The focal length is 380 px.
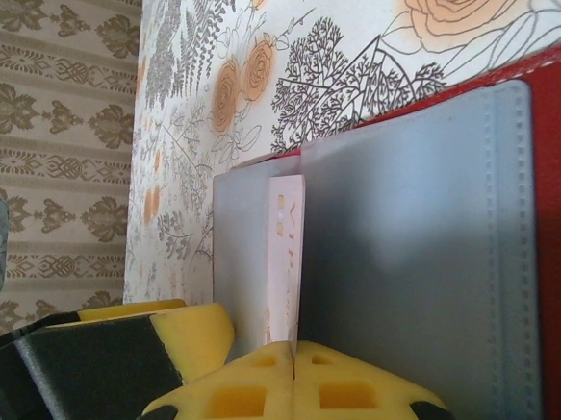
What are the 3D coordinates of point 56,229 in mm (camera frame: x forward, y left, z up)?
(538, 320, -28)

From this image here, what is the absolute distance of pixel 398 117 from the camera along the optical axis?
3.58 inches

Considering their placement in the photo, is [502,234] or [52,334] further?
[52,334]

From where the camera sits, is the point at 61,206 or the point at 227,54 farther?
the point at 61,206

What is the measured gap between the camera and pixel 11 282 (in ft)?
1.67

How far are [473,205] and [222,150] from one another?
15.0 cm

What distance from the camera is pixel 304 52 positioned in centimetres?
13.5

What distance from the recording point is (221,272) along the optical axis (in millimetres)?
176

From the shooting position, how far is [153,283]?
0.34m

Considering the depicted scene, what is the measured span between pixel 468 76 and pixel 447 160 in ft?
0.06

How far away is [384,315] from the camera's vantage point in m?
0.09

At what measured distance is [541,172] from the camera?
62 millimetres

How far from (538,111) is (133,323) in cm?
11.7

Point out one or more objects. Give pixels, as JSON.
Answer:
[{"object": "pale pinkish credit card", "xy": [286, 246]}]

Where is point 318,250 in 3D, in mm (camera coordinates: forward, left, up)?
(109, -11, -12)

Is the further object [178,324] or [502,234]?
[178,324]

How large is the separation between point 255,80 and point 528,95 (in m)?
0.13

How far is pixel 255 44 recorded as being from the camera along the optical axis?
0.17 meters
